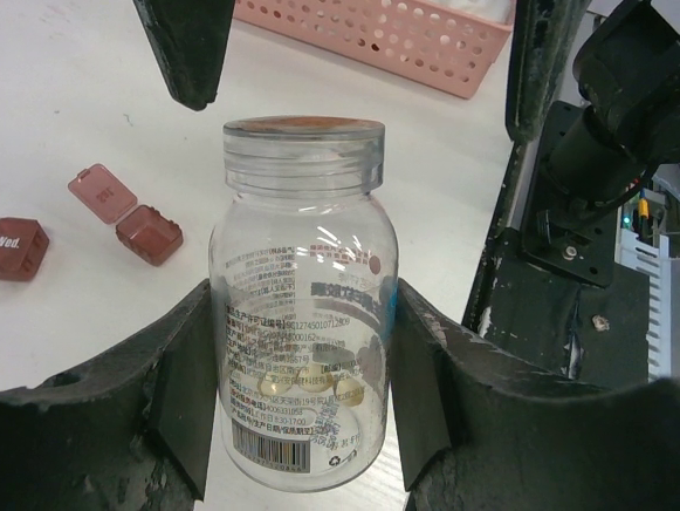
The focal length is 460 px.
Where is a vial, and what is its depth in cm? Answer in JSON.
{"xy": [303, 242], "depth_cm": 10.1}
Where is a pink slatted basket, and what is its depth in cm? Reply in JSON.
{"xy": [434, 45], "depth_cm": 41.3}
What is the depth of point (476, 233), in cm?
35.7
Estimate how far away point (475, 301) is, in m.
0.325
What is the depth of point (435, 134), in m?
0.415
